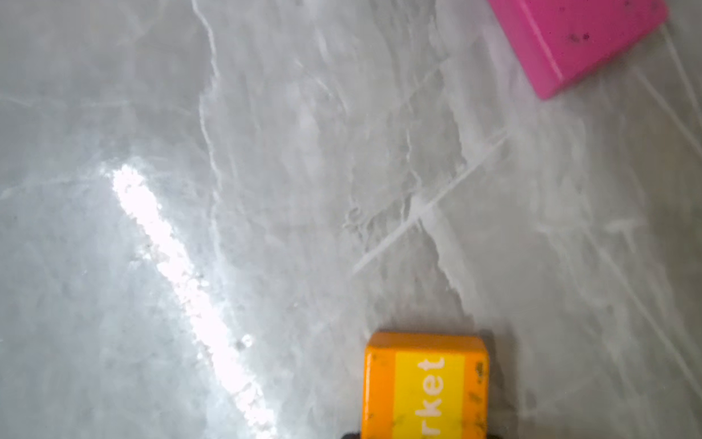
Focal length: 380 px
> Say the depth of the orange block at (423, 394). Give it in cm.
About 8.1 centimeters
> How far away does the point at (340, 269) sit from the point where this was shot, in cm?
About 10.1 centimeters
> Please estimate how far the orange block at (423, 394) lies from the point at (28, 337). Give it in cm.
About 10.2 centimeters
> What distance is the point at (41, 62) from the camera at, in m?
About 0.114 meters
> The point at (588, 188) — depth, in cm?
About 9.0 centimeters
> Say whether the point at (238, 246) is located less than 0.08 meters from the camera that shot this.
Nope
